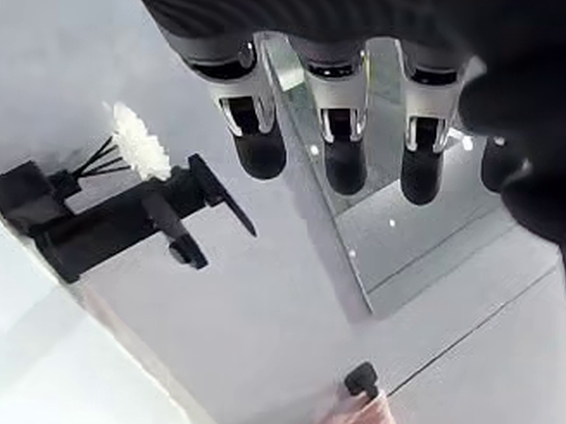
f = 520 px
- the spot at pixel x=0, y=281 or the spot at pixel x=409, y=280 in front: spot at pixel x=0, y=281
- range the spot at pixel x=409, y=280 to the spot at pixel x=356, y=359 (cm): 17
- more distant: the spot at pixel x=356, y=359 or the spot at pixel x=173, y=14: spot at pixel x=356, y=359
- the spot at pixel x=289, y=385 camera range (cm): 86
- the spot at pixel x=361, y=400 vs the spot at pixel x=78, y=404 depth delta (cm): 37
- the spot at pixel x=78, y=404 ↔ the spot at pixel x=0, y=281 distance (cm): 15
